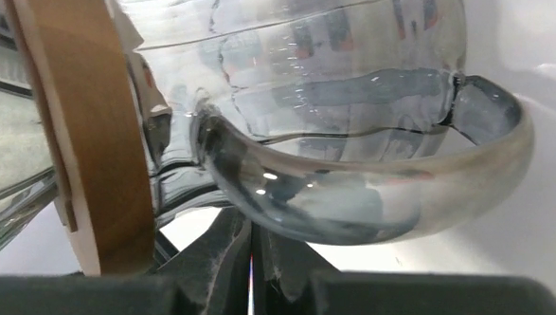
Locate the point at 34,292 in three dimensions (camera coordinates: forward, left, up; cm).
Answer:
(3.2, 2.0, -1.1)

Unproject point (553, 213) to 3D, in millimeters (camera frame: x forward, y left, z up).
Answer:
(113, -74, -15)

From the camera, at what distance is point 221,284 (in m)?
0.08

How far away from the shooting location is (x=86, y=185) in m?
0.08

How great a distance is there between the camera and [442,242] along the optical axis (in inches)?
6.22

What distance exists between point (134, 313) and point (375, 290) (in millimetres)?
20

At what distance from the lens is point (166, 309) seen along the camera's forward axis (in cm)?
3.9

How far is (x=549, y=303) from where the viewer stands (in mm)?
34

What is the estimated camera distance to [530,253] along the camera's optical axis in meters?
0.12

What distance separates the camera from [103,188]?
8.6cm

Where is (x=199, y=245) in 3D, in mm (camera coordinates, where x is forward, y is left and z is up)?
(99, 19, -21)

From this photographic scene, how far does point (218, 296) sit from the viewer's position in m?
0.07

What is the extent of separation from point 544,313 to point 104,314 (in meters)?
0.04

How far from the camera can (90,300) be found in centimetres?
3.2
